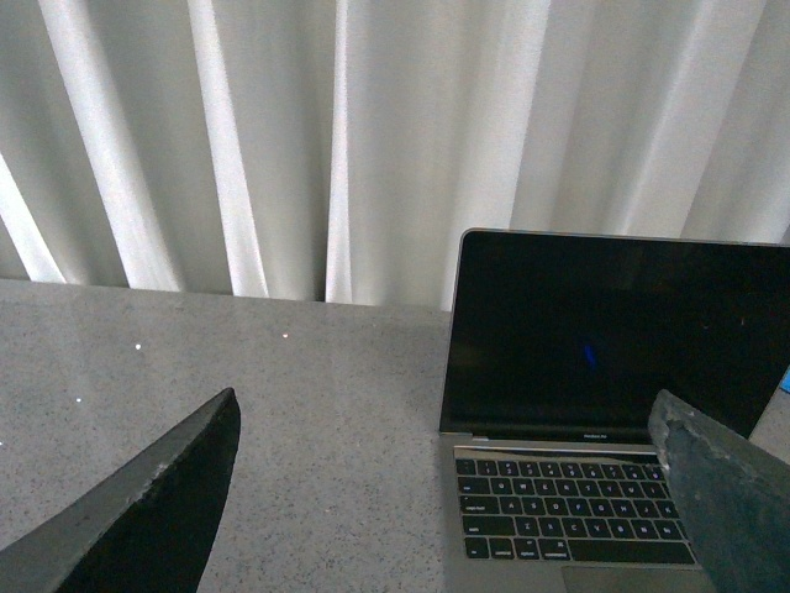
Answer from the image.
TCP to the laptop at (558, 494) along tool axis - 20.0 centimetres.
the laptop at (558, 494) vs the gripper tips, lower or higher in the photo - Lower.
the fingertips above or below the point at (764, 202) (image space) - Below.
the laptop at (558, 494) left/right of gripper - Right.
